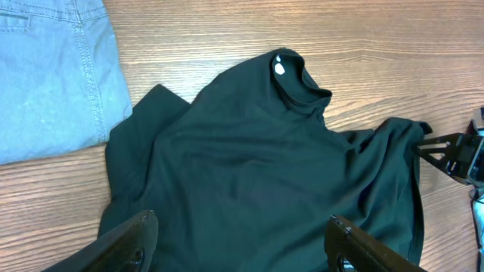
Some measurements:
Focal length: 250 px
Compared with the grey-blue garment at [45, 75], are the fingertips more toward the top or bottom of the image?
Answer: bottom
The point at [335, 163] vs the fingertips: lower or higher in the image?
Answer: higher
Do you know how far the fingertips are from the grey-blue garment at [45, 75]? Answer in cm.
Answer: 29.1 centimetres
